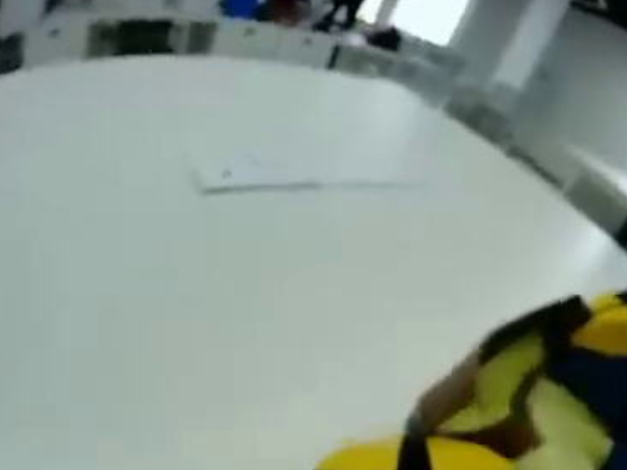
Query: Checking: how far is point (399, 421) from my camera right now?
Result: 183 mm or so.
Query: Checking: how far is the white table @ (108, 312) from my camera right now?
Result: 197 mm or so.
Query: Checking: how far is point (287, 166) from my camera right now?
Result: 402 mm or so.
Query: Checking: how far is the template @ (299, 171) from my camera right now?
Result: 400 mm or so.
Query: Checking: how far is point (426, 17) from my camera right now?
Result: 5256 mm or so.
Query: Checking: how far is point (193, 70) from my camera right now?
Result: 662 mm or so.
